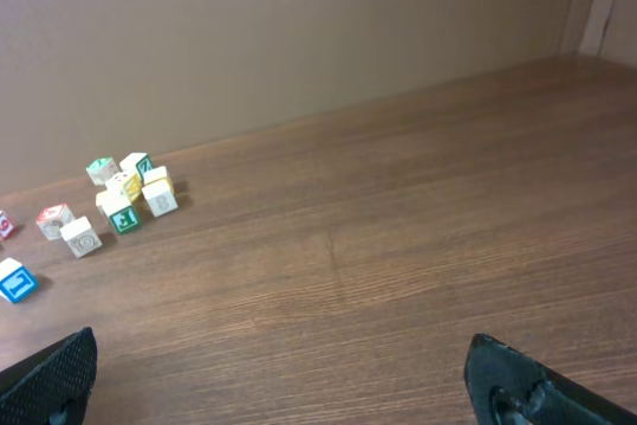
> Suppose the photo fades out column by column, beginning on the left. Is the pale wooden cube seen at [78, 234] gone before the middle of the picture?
yes
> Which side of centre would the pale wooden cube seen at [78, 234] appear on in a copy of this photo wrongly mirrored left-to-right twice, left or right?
left
